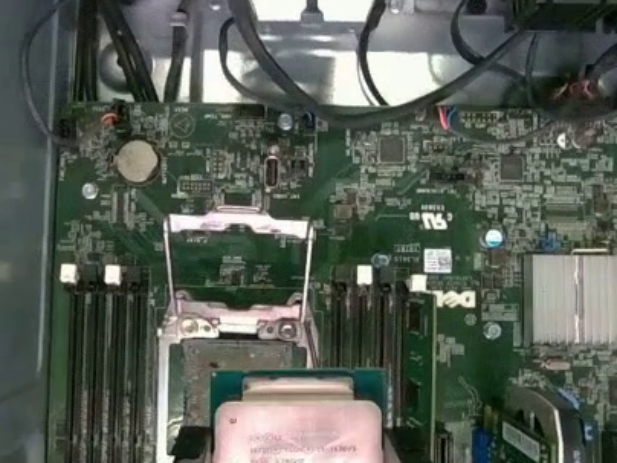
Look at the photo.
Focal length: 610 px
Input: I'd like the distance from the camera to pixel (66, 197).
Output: 28.7 cm
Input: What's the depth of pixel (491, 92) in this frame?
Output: 31.2 cm
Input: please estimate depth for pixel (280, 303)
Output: 29.0 cm
